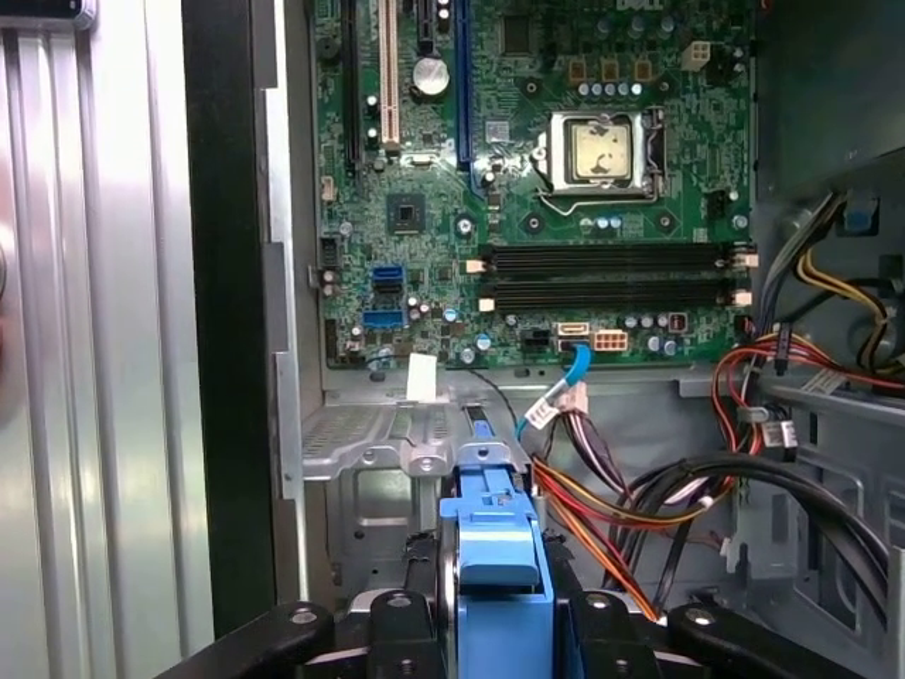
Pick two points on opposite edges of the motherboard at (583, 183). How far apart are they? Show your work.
True size ≈ 24.4 cm
Edges: (318, 183), (748, 183)
Size in pixels = 748 − 318 = 430 px
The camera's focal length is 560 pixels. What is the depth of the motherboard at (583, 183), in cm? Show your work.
Distance = focal length × true size / size in pixels = 560 × 24.4 / 430 = 31.8 cm
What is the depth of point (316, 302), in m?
0.308
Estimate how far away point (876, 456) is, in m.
0.233
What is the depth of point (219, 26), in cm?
15.3
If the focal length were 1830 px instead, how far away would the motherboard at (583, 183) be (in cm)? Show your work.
Distance = focal length × true size / size in pixels = 1830 × 24.4 / 430 = 103.8 cm
